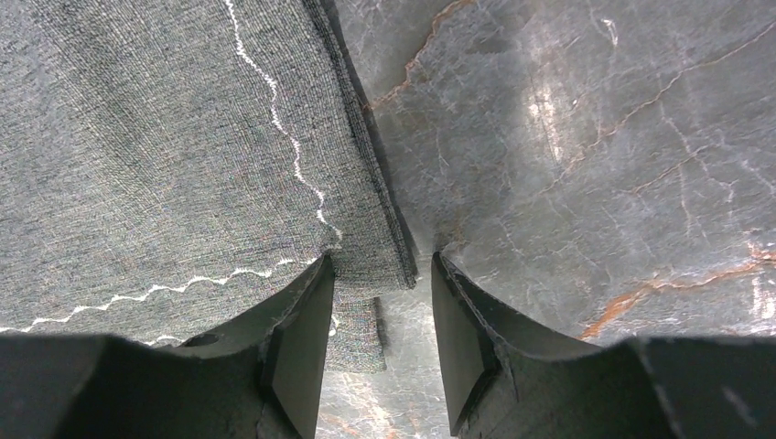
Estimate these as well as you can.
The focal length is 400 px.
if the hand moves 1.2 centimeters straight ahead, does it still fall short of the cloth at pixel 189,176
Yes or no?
yes

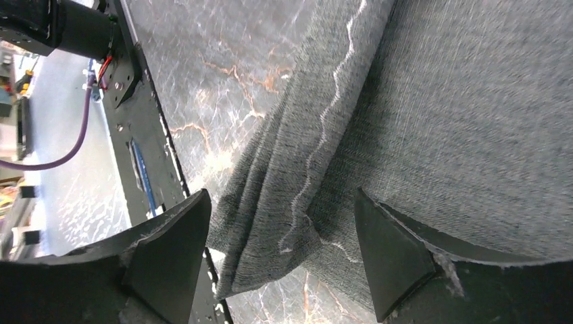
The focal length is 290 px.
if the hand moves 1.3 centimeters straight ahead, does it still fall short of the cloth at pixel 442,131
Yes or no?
yes

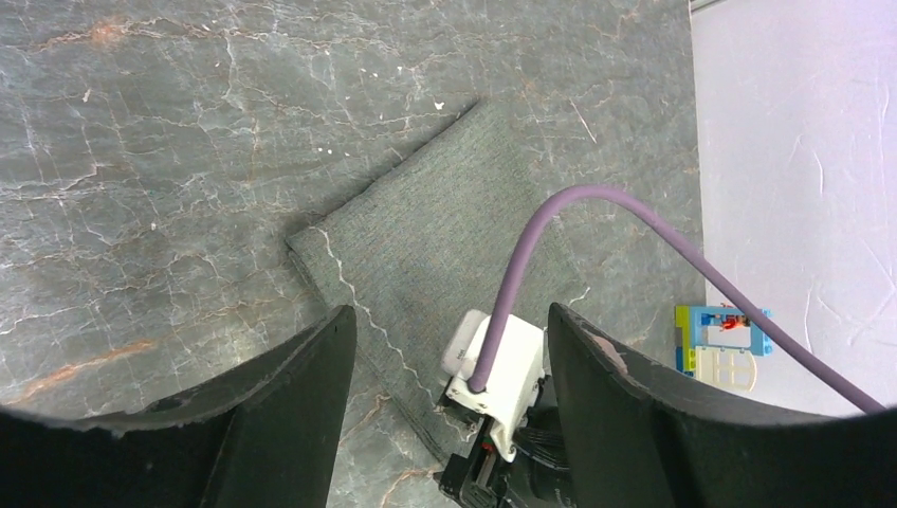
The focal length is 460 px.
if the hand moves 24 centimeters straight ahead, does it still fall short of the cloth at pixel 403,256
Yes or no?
no

